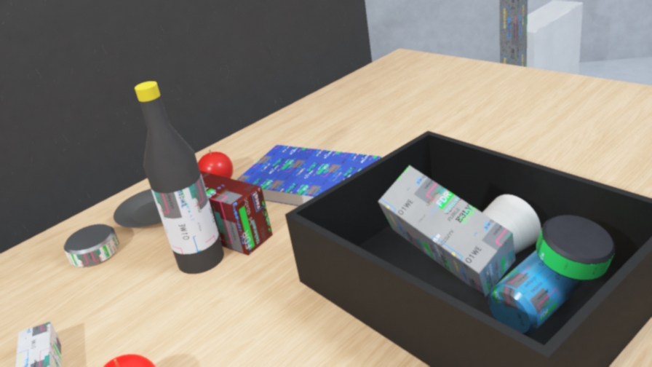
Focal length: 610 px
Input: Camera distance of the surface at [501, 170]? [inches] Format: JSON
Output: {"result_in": 35.1}
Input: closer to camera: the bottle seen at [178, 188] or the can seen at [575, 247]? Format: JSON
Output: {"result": "can"}
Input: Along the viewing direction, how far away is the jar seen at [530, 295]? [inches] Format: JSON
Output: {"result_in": 27.8}
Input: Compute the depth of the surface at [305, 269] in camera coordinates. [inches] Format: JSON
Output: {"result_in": 34.0}
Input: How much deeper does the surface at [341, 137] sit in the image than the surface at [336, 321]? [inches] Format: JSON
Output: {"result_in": 18.9}
